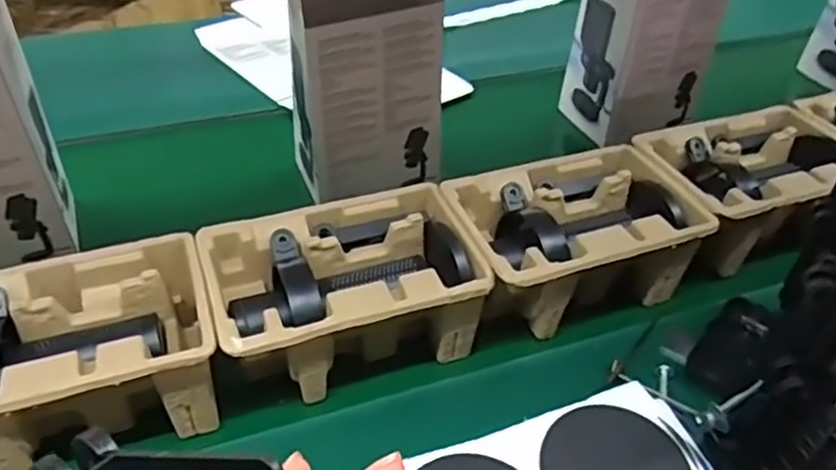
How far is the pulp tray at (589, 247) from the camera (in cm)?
64.9
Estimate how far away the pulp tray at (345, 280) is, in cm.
59.1
